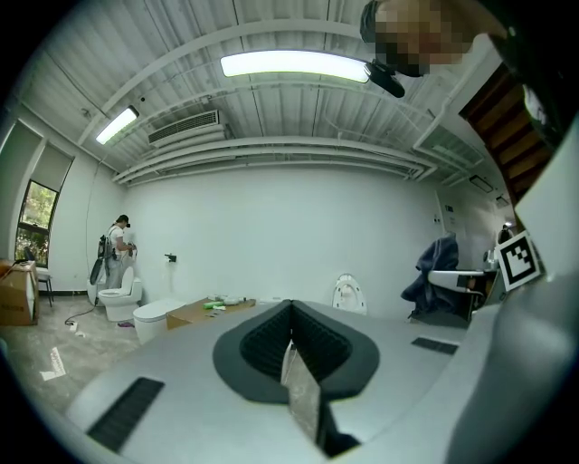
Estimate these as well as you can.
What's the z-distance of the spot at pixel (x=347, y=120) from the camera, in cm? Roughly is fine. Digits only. 143
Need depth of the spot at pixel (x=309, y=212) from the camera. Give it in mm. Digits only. 1766
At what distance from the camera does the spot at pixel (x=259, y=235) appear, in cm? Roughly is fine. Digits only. 172
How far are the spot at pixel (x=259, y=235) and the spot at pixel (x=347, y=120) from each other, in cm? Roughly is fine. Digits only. 193
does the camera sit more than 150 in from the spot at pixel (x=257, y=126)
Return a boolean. false
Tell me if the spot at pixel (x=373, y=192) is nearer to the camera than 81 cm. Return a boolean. false
